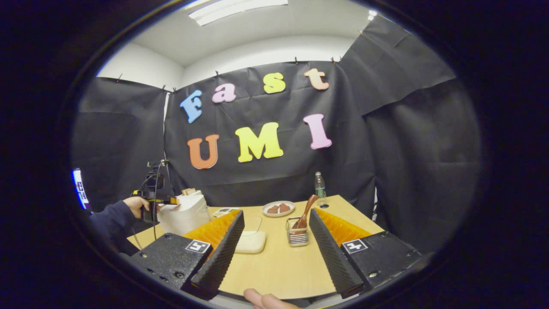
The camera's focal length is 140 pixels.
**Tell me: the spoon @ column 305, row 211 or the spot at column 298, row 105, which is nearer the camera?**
spoon @ column 305, row 211

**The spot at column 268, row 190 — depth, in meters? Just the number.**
1.008

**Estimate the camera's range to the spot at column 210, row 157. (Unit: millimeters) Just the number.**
1039

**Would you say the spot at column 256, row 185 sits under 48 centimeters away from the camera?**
no

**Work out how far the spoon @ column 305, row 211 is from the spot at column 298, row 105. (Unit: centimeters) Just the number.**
89.1

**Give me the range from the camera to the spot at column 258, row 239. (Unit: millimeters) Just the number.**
445

